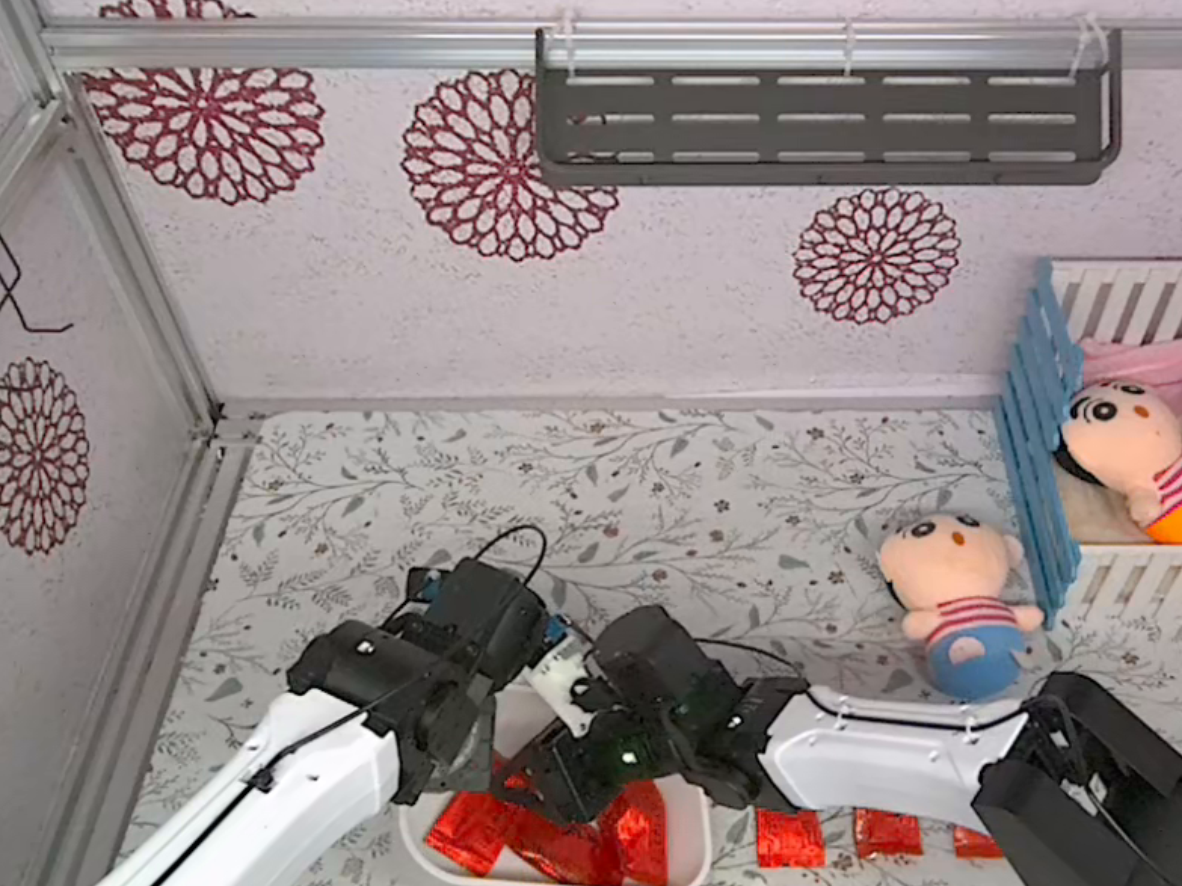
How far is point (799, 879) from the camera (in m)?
0.90
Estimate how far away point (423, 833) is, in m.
0.84
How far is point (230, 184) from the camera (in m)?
1.07
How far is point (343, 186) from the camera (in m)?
1.07
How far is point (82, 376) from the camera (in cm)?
105.4
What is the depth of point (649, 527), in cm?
113.4
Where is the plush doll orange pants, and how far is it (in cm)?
(1126, 435), 102.8 cm
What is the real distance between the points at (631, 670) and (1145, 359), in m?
0.68
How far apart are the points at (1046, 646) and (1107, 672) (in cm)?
5.7
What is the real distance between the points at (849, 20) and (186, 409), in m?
0.81
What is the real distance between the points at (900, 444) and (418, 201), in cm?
55.4
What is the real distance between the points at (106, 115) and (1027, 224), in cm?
87.3
